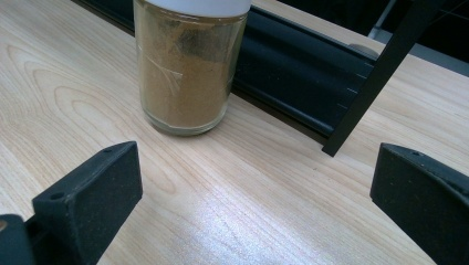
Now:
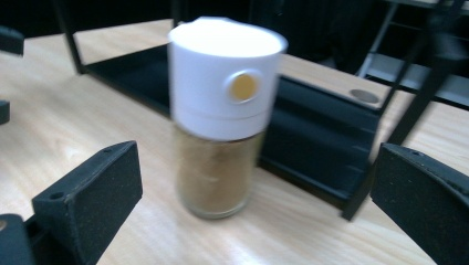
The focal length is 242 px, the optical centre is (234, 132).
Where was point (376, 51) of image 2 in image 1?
[380, 26]
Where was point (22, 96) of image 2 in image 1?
out of view
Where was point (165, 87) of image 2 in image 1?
hidden
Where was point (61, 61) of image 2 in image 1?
out of view
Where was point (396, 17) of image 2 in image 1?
out of view
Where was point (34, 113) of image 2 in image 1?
out of view
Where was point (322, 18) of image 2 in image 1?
out of view
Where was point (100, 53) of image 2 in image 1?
out of view
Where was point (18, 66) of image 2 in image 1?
out of view
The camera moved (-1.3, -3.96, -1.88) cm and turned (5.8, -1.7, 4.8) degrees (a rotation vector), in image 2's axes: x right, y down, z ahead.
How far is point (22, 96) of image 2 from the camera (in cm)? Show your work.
Same point in image 1: out of view, so can't triangulate
Depth ≈ 25.5 cm
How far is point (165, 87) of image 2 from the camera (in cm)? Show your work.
Same point in image 1: hidden, so can't triangulate
Depth ≈ 28.1 cm
